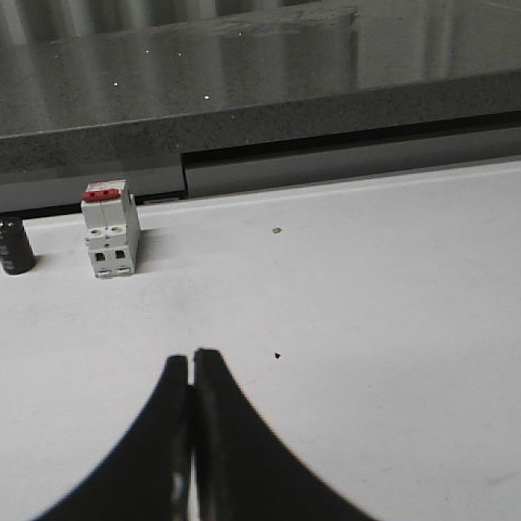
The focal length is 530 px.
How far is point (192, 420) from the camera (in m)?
0.088
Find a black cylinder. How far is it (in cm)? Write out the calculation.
Position in the image: (7, 232)
Edges: (2, 218), (23, 273)
Size in the image = √((23 − 2)² + (273 − 218)²) = 59 px
Actual size ≈ 5.3 cm
Depth = focal length × actual size ÷ size in the image = 530 × 5.3 ÷ 59 = 47.6 cm
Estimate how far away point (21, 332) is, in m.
0.415
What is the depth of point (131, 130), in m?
0.520
